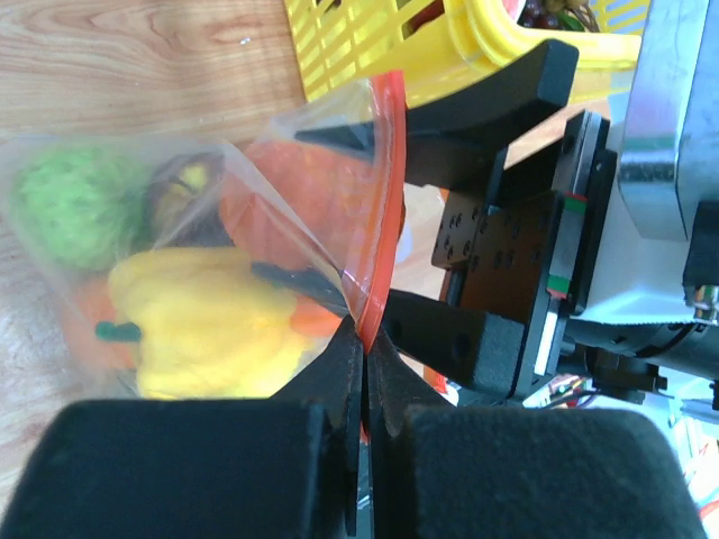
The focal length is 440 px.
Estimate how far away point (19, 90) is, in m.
0.29
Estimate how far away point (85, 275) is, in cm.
30.4
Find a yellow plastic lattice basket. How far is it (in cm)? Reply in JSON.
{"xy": [348, 39], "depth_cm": 29.1}
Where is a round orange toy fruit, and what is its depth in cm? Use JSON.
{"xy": [91, 308], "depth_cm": 30.6}
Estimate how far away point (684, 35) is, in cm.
7.6
